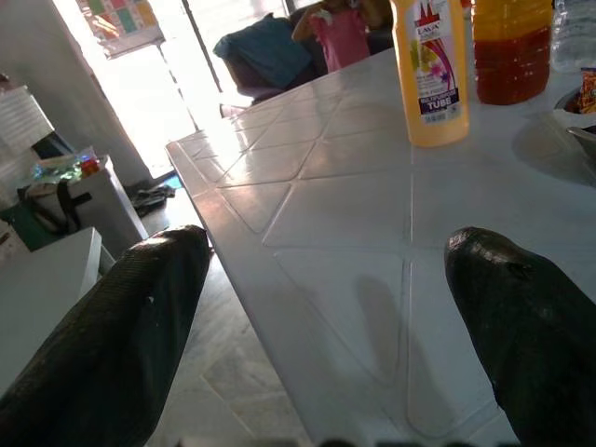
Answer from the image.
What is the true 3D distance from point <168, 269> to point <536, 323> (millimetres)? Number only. 68
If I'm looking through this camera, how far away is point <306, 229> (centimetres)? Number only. 29
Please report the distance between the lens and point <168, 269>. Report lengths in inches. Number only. 3
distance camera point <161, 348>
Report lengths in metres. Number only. 0.07
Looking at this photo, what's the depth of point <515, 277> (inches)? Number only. 3
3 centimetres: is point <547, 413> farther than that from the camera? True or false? true
